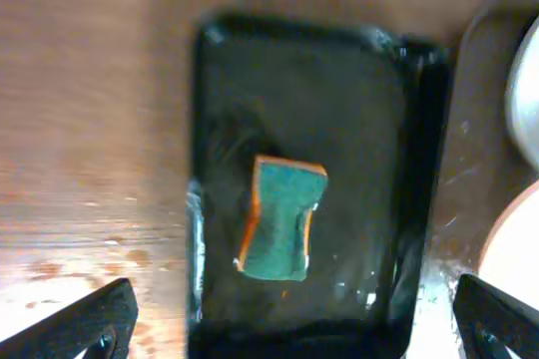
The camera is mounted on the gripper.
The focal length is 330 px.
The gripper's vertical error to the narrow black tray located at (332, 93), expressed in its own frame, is 19 millimeters up.
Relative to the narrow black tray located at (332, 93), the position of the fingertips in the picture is lower.
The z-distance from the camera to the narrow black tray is 269 millimeters.
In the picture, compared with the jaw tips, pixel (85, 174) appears higher.
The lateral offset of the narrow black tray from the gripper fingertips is 29 millimeters right.
